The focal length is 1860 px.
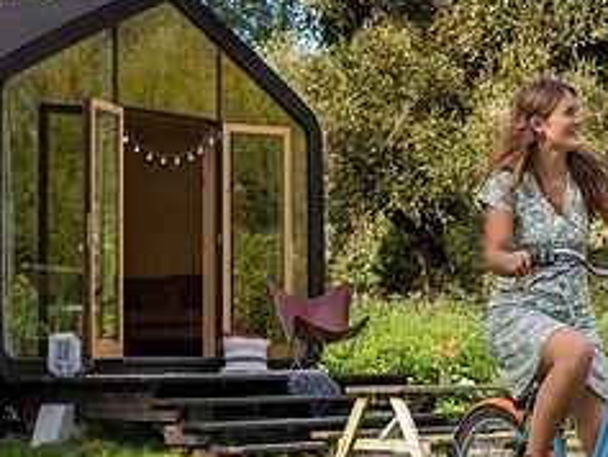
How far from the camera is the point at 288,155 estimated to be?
15.0 m

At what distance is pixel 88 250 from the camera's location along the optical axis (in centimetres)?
1319

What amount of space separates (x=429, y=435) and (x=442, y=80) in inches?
473

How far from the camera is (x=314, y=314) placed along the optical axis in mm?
12489

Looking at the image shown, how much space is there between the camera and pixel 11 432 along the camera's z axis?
12417 mm

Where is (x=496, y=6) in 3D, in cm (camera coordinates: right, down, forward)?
(242, -280, 2348)

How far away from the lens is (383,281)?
2417cm

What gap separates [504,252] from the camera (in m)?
5.11

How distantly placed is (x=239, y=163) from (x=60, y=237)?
2.13 m

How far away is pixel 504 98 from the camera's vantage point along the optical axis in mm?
22795

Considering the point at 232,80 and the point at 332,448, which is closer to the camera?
the point at 332,448

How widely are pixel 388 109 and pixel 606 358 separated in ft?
60.5

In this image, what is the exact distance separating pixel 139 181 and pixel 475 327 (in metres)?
5.12

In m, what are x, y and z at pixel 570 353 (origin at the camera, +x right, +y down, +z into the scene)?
(0.72, 0.34, 5.04)

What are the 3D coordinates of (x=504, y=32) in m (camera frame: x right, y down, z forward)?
(2.52, -2.48, 23.53)

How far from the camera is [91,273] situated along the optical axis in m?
13.2

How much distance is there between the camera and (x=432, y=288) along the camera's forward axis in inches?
951

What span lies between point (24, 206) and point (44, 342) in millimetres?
947

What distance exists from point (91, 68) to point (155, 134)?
103 cm
